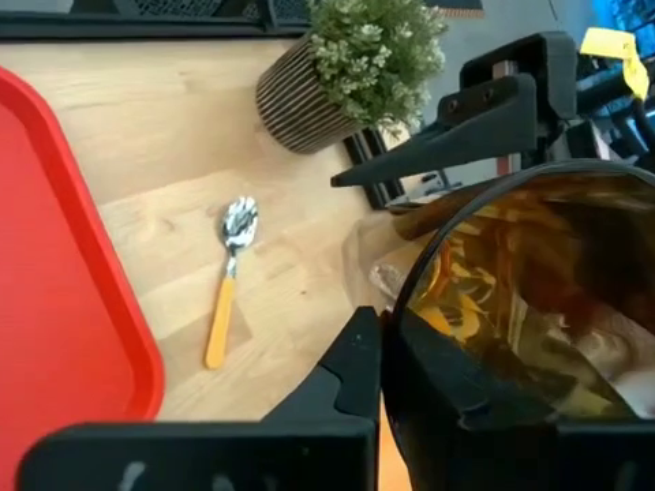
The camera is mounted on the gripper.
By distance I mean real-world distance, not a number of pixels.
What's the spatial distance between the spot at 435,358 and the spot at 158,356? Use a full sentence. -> The distance from the spot at 435,358 to the spot at 158,356 is 39.5 cm.
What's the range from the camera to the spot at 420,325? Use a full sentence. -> Along the camera's viewing axis, the spot at 420,325 is 9.1 cm out.
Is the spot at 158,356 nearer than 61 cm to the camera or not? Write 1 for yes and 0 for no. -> 1
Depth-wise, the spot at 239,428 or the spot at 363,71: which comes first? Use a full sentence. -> The nearer to the camera, of the spot at 239,428 and the spot at 363,71, is the spot at 239,428.
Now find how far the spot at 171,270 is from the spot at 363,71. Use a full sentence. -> Taking depth into account, the spot at 363,71 and the spot at 171,270 are 28.7 cm apart.
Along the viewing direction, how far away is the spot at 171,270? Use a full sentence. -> The distance from the camera to the spot at 171,270 is 46.2 cm.
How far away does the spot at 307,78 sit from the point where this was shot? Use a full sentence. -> From the viewpoint of this photo, the spot at 307,78 is 50.8 cm away.
